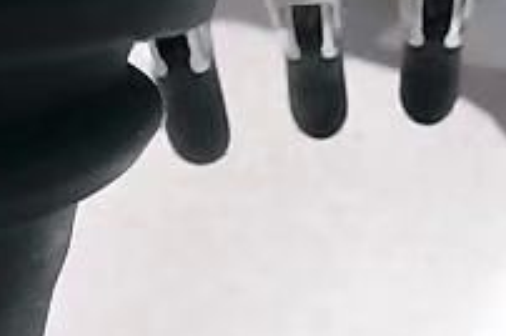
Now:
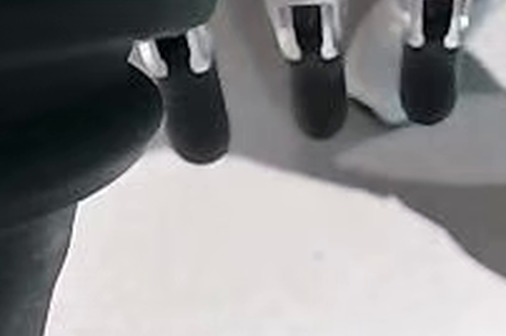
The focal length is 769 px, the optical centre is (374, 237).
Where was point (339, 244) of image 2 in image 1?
[381, 124]
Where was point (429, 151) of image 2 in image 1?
[479, 31]
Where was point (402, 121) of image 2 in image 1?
out of view
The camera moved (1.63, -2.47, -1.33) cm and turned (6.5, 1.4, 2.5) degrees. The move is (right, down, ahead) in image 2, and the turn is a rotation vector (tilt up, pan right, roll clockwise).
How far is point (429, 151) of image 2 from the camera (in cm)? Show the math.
Match in image 1: (479, 31)
Lens distortion: small
Without the rotation = (479, 31) rotated by (-6.5, -1.4, -2.5) degrees = (451, 119)
Shift in y = 119 - 151 = -32 px
Pixels from centre = 119 - 237 = -118 px
Depth = (focal length * move down - pixels from centre * move ahead) / shift = (769 * (-2.47) - (-118) * (-1.33)) / (-32) = (-1899.43 - 156.94) / (-32) = -2056.37 / (-32) = 64.3 cm
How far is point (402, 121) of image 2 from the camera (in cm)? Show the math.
Match in image 1: out of view, so can't triangulate
Depth: about 64.6 cm
